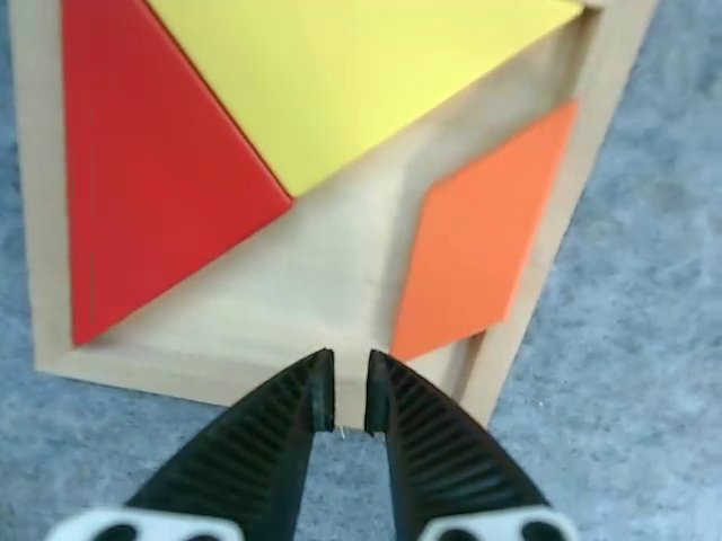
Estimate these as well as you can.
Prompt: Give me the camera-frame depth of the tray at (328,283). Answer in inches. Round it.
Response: 5 in

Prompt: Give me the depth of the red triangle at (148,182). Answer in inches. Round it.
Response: 4 in

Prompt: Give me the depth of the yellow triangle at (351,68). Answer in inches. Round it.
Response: 4 in

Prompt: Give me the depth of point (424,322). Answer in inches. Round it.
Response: 5 in

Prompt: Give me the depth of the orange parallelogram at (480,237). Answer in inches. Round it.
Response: 5 in

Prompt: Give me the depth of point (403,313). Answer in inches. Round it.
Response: 5 in

